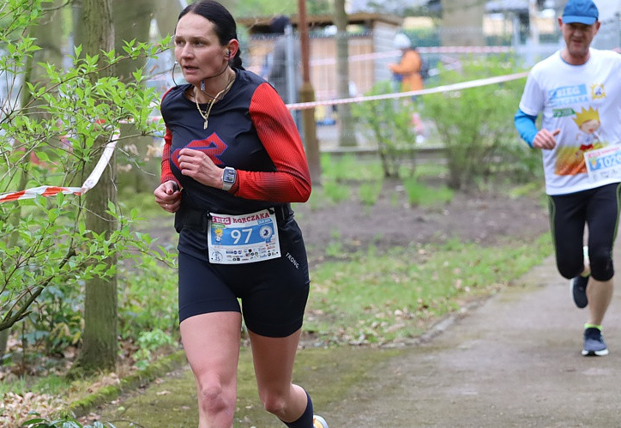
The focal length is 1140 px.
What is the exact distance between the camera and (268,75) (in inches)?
809

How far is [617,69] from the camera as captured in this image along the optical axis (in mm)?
6968

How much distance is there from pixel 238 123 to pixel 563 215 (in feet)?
11.7

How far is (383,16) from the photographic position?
23.5m

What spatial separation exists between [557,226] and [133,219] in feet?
11.6

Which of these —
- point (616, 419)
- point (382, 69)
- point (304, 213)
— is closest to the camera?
point (616, 419)

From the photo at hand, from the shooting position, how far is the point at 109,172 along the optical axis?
19.5 feet

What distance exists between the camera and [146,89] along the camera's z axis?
475 cm

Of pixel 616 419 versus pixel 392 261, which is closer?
pixel 616 419

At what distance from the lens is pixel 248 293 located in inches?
163

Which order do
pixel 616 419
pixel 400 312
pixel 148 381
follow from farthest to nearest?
pixel 400 312 > pixel 148 381 > pixel 616 419

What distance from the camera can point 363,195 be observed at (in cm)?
1490

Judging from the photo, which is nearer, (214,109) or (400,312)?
(214,109)

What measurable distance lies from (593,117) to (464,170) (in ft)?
27.9

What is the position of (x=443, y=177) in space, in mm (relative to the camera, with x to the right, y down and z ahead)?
(1988, -540, 17089)

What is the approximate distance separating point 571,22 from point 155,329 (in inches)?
128

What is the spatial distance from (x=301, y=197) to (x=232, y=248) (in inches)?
12.0

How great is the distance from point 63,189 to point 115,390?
2.16 meters

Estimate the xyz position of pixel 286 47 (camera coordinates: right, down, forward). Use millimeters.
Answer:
(-440, -2993, 20543)

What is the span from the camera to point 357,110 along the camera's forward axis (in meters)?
15.7

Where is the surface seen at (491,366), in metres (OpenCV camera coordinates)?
(1.11, 0.94, 6.98)

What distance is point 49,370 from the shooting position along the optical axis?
7.00 meters

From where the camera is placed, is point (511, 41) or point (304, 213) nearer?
point (304, 213)
